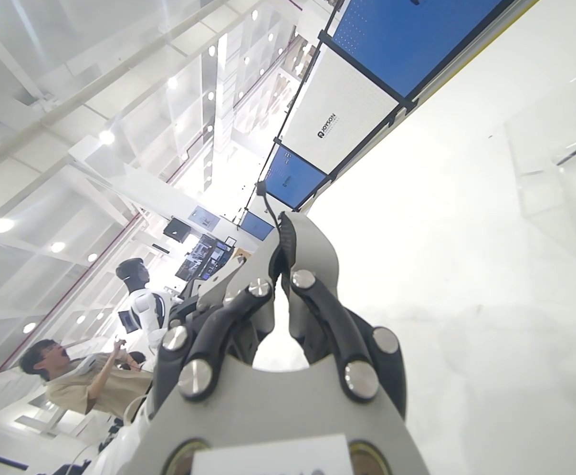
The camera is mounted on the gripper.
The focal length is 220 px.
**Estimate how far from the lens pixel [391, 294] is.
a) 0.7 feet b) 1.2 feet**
a

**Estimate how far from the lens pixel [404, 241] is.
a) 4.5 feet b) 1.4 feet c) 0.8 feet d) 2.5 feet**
c

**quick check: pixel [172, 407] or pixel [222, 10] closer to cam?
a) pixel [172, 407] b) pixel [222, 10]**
a

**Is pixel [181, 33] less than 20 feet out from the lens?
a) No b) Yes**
b

